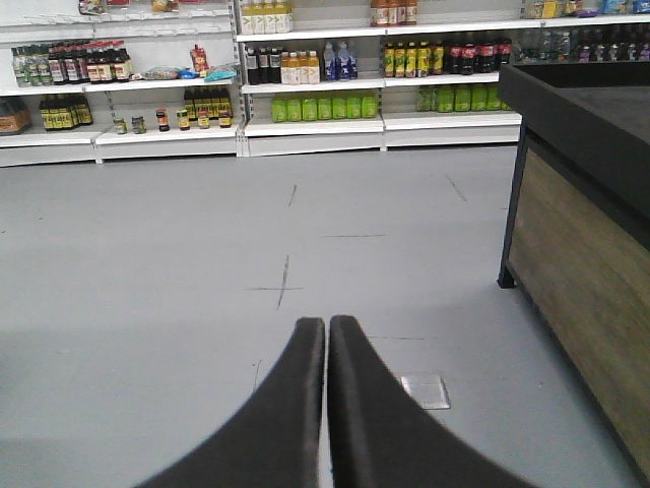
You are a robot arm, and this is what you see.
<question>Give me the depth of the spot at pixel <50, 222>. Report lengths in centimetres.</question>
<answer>~249.2 centimetres</answer>
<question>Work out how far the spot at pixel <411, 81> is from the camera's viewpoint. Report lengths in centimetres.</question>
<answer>~313.1 centimetres</answer>
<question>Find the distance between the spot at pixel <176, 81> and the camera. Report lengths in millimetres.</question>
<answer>~3128 millimetres</answer>
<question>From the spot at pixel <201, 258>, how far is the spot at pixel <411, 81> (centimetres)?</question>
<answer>~181.2 centimetres</answer>
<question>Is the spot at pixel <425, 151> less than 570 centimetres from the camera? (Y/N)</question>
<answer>Y</answer>
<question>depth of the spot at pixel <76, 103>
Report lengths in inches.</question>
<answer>~136.2 inches</answer>
